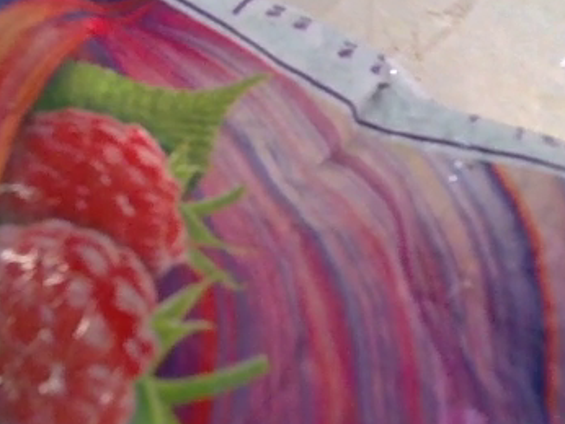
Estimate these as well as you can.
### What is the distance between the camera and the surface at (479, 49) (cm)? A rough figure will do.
Approx. 12 centimeters

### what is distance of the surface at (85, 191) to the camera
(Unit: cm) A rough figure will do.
Approx. 6 centimeters

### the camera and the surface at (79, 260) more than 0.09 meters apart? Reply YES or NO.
NO

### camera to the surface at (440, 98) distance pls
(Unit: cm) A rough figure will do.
Approx. 12 centimeters

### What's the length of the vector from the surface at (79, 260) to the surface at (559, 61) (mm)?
Approx. 92 millimeters

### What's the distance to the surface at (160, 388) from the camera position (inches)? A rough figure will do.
Approx. 2 inches

